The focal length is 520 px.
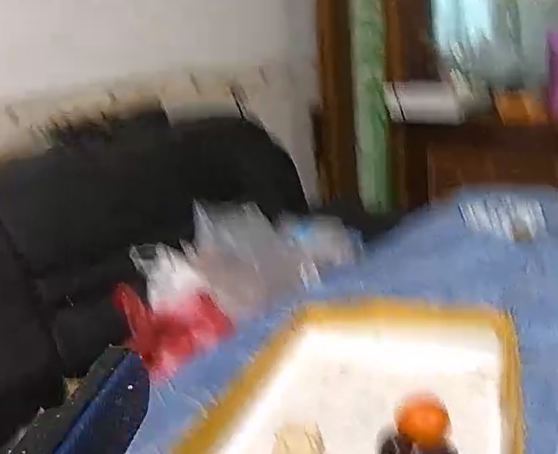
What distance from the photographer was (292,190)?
1.54 metres

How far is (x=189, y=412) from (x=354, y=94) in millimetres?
1494

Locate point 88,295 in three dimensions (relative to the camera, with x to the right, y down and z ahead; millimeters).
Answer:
(-392, 139, 1013)

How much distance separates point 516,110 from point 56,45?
1.19 meters

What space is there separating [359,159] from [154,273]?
37.00 inches

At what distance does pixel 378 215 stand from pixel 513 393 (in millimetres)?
1136

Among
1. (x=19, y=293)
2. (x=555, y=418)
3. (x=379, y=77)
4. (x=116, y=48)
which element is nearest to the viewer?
(x=555, y=418)

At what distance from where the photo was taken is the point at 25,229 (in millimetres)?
964

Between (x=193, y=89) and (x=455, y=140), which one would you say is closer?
(x=455, y=140)

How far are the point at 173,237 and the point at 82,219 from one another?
23.1cm

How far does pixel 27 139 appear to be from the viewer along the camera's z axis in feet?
3.78

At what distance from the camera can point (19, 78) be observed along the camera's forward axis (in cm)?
112.8

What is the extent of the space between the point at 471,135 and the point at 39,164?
1.08 meters

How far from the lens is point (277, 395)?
39.9 centimetres

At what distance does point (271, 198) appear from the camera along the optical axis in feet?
4.82

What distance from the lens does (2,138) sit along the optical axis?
1.11 m

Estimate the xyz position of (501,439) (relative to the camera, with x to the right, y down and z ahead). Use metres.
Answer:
(0.146, 0.148, 0.313)

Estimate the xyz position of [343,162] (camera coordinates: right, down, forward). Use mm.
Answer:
(217, -219, 1762)

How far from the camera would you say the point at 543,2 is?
1243 mm

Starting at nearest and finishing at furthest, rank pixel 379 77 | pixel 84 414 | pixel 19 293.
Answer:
pixel 84 414
pixel 19 293
pixel 379 77

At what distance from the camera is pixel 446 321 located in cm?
42.1

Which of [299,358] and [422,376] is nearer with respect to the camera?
[422,376]

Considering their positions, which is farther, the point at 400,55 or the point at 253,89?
the point at 253,89
